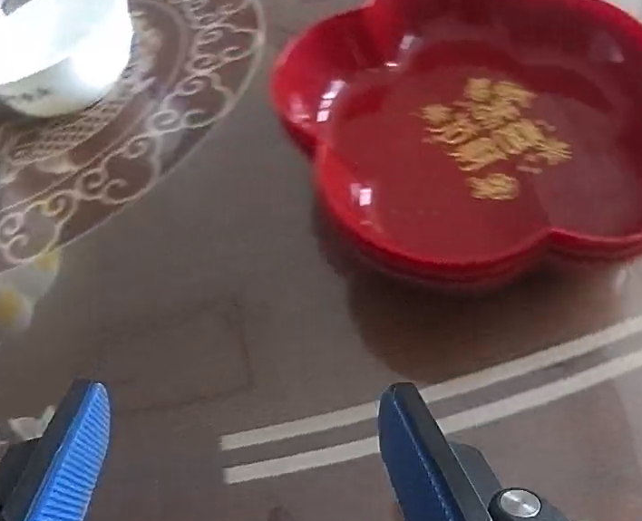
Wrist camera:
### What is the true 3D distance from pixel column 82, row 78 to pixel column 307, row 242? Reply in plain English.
I get 0.167 m.

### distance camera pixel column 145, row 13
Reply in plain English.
Pixel column 145, row 13 sits about 0.379 m away.

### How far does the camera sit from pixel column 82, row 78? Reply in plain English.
Roughly 0.287 m.

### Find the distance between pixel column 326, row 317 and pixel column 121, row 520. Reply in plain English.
0.113 m

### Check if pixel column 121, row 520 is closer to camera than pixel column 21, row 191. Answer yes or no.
Yes.

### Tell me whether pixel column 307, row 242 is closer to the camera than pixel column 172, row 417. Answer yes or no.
No.

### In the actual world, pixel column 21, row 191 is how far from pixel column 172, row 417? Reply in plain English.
About 0.179 m apart.

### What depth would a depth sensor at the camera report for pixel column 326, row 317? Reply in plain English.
Roughly 0.221 m from the viewpoint.

